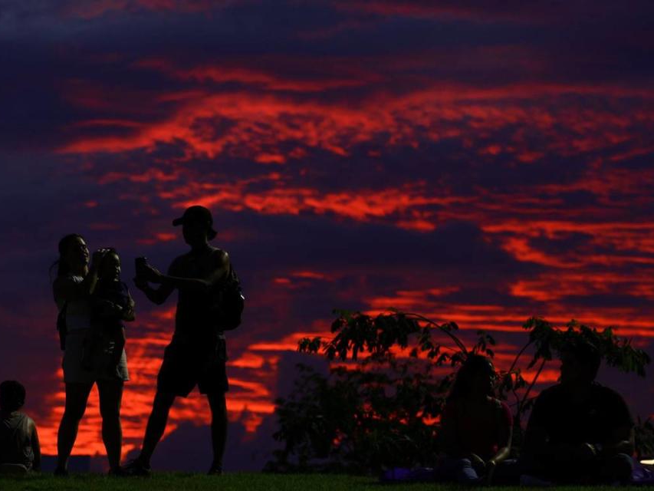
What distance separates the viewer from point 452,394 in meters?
12.8

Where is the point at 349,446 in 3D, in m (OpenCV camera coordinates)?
(0.39, 3.57, 20.70)

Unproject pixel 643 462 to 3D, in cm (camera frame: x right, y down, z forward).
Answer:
(419, 287, 1544)

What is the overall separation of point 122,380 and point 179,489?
6.07ft

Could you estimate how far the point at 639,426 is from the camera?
63.7 ft

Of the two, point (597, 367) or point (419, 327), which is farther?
point (419, 327)

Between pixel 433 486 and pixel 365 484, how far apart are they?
1.36 metres

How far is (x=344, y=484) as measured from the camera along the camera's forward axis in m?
13.7

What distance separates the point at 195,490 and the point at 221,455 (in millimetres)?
2002

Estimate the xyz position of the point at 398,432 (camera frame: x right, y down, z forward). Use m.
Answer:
(1.23, 3.22, 20.13)

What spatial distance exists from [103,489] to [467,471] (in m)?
3.81

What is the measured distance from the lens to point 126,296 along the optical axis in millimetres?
13649

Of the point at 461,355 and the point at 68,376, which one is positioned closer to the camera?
the point at 68,376

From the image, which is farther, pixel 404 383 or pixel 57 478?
pixel 404 383

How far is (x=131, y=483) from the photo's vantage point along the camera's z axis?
12666mm

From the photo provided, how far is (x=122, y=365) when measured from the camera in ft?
44.0

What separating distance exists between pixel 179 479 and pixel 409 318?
704 cm

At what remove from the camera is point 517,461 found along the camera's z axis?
12.5m

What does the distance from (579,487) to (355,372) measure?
33.0 ft

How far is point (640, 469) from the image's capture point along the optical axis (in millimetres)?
12807

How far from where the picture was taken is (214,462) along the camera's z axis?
1421 cm
